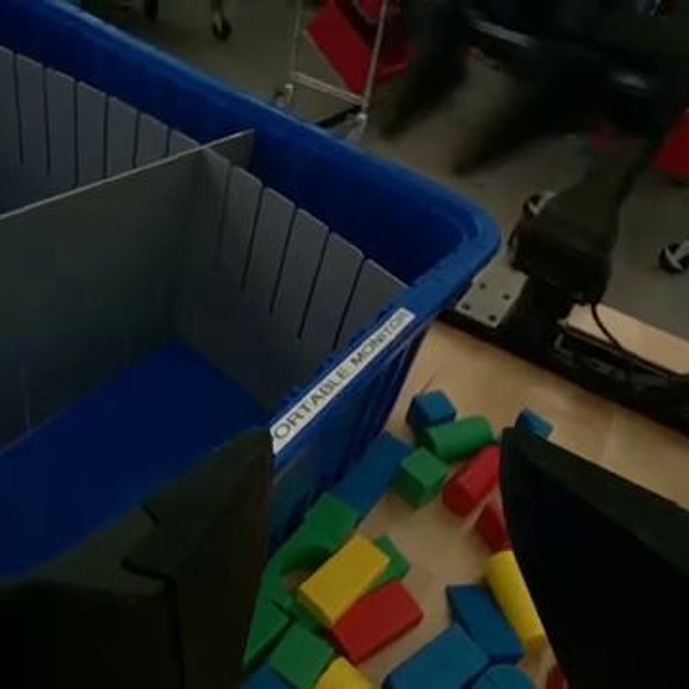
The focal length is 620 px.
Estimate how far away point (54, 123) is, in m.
0.515
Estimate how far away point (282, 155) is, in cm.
50.2
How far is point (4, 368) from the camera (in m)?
0.400
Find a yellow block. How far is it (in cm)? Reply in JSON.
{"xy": [337, 584], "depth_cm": 39.2}
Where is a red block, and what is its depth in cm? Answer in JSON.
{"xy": [379, 619], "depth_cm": 39.4}
